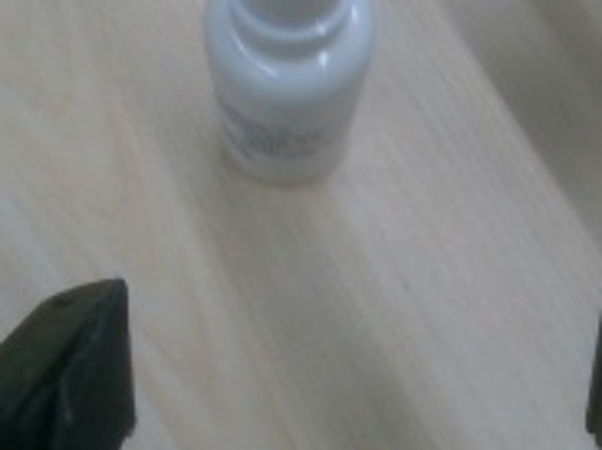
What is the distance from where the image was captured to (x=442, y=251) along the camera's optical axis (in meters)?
0.17

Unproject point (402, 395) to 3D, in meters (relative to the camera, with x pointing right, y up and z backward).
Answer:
(0.023, -0.039, -0.161)

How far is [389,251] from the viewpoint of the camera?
0.17 meters

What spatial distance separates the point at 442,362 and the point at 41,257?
96 millimetres

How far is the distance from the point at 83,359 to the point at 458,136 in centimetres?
12.1

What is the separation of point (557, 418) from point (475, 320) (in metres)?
0.03

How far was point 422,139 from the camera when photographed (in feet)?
0.58

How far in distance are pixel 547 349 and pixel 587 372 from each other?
1.0 centimetres

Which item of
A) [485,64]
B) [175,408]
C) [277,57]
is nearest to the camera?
[277,57]

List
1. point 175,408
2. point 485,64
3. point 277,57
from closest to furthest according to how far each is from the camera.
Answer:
point 277,57 < point 175,408 < point 485,64

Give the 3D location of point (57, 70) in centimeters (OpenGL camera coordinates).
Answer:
(-6.0, 3.8, -17.7)

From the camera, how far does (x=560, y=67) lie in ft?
0.60

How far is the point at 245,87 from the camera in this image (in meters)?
0.13

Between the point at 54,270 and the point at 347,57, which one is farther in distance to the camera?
the point at 54,270

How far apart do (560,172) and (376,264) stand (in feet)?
0.17

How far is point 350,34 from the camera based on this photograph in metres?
0.12

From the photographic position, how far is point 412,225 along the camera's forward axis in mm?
171

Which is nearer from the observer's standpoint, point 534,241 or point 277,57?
point 277,57

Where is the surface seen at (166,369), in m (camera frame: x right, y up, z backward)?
(-0.031, -0.033, -0.160)

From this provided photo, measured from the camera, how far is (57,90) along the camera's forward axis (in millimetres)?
176

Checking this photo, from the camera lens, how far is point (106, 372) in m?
0.09
